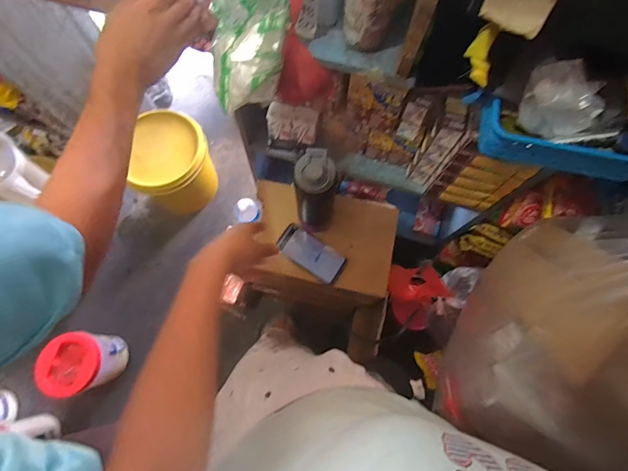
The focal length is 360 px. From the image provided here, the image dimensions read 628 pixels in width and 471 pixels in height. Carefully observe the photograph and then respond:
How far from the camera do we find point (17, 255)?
7.29 inches

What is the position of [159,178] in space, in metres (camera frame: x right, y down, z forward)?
(-0.503, -0.187, 1.147)

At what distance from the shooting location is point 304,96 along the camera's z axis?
53.3 cm

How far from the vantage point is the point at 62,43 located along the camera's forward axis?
959 mm

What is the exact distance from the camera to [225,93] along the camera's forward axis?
0.45 metres

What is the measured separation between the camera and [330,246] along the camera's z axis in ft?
2.70

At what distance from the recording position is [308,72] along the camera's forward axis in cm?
50.1

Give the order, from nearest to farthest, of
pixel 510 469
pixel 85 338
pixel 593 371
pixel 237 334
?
pixel 510 469, pixel 593 371, pixel 85 338, pixel 237 334

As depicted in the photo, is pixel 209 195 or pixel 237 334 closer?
pixel 237 334

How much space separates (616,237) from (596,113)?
0.573ft

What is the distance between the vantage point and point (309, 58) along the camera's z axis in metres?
0.49

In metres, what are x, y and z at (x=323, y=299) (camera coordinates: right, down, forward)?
(0.029, 0.210, 1.248)

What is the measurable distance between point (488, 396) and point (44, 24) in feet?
4.21

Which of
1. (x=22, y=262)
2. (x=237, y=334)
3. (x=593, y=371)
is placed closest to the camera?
(x=22, y=262)

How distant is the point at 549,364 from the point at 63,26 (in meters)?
1.31

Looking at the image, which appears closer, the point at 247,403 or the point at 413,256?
the point at 247,403

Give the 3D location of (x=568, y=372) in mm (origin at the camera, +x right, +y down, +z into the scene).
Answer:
(262, 139, 393)

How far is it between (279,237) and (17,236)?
25.66 inches

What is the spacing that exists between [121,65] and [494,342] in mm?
590

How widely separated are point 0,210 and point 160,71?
32.1 centimetres

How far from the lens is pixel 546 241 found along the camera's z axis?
54.8 centimetres

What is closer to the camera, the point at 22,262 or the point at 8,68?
the point at 22,262

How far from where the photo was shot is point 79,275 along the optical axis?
0.764 feet
